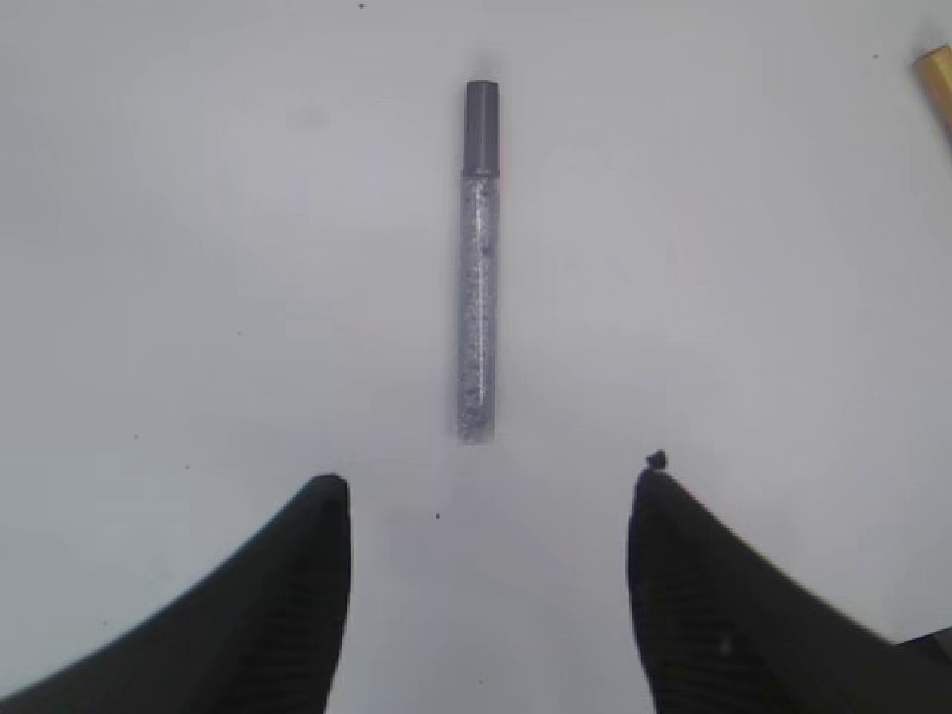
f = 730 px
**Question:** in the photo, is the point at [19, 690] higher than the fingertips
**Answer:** no

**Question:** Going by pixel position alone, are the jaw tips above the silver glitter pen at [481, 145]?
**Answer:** no

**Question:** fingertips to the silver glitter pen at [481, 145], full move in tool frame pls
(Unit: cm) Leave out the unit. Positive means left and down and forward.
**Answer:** (0.2, -4.5, 16.4)

